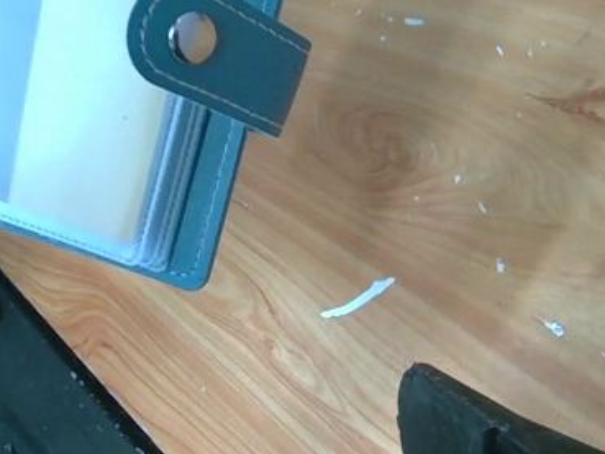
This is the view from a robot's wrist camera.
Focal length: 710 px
For this image, determine the depth of pixel (33, 200). I need it in mm. Number only.
171
Give me the depth of pixel (76, 41). I need it in mm. Number only.
161
What's the camera depth reading for pixel (348, 240), in mm? Number only.
277
How far from pixel (528, 112) is pixel (207, 399), in mm? Number only.
171
